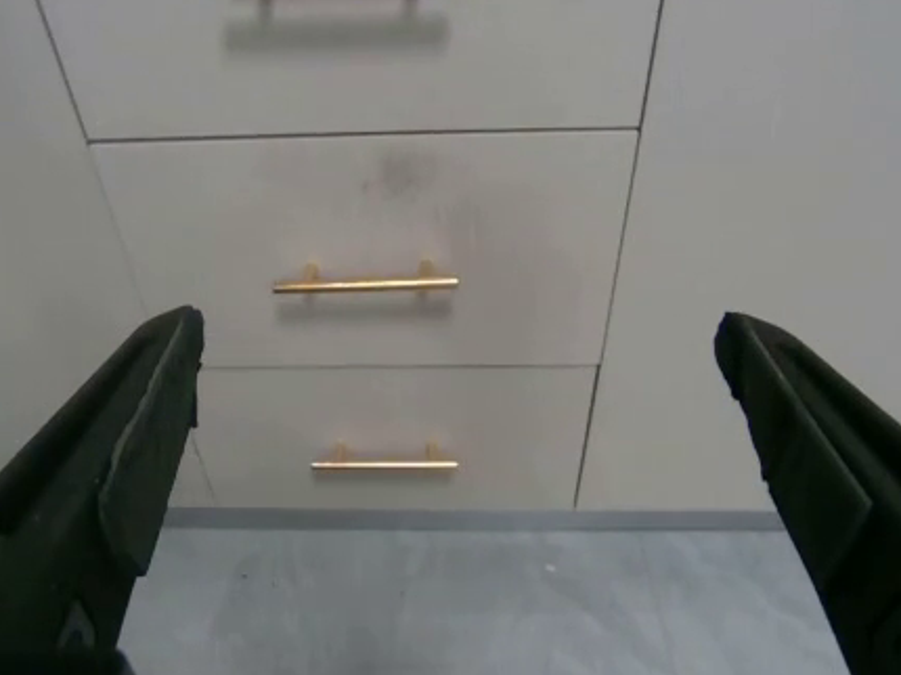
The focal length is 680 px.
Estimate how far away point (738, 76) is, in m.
0.476
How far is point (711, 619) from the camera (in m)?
0.742
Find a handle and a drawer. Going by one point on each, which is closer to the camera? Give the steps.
Handle: pixel (428, 281), depth ≈ 58.3 cm
Drawer: pixel (503, 47), depth ≈ 46.8 cm
Compare the depths: 46.8 < 58.3
Closer: drawer
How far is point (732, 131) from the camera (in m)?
0.503
